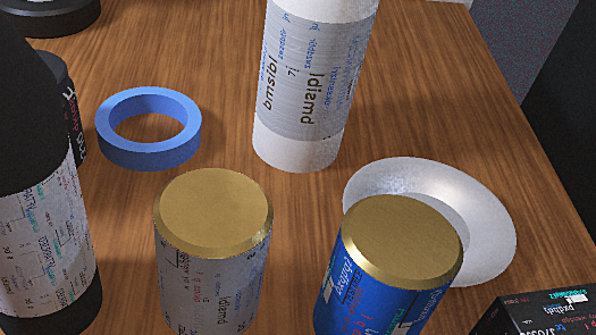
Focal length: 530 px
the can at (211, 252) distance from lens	29.2 cm
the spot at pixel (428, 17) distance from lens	78.3 cm
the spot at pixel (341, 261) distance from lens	32.1 cm
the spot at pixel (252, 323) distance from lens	38.4 cm
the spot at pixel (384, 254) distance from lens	30.8 cm
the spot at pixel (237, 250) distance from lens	29.7 cm
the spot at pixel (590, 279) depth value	46.6 cm
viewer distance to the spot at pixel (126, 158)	47.1 cm
